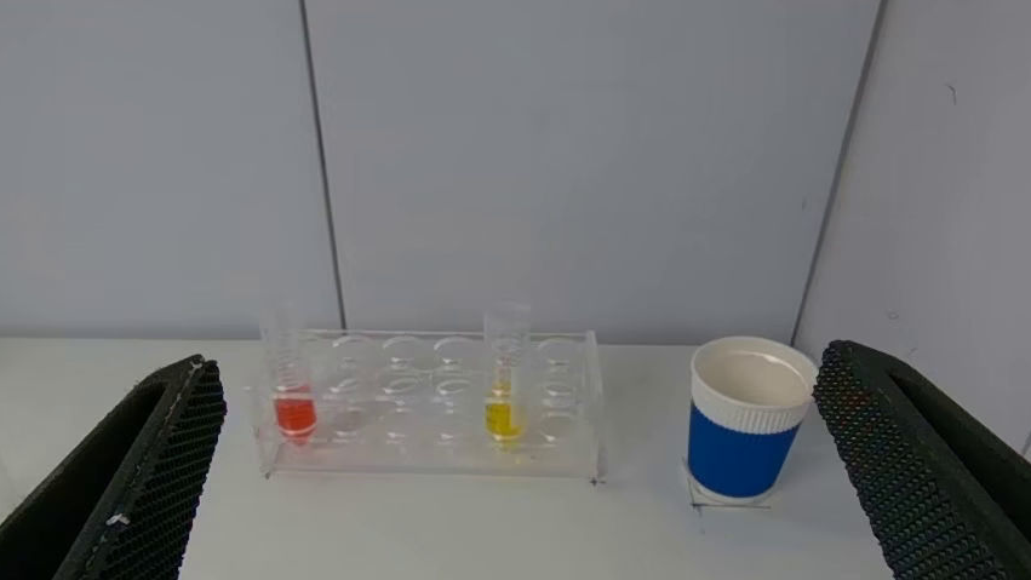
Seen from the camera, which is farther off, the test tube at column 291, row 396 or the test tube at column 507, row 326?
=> The test tube at column 507, row 326
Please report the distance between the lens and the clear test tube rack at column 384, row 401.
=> 60.2 cm
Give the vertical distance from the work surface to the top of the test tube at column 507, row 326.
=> 6.6 cm
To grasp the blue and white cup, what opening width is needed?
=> 6.4 cm
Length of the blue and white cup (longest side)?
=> 10.8 cm
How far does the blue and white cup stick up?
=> 9.1 cm
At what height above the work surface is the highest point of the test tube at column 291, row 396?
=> 7.4 cm
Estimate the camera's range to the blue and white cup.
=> 50.0 cm
